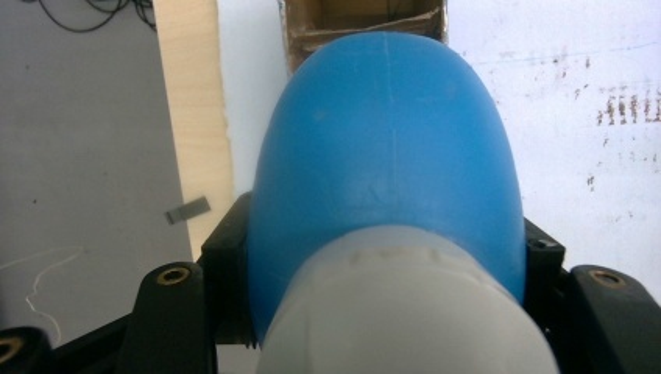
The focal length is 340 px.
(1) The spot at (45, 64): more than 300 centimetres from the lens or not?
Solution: Nope.
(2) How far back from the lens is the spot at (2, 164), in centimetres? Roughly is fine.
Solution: 122 centimetres.
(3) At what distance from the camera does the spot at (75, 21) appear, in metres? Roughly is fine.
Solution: 1.09 metres.
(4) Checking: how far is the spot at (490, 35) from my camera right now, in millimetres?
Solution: 359 millimetres.
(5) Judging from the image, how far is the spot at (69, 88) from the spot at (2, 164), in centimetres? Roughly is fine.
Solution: 41 centimetres.
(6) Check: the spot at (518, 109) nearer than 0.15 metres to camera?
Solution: Nope.
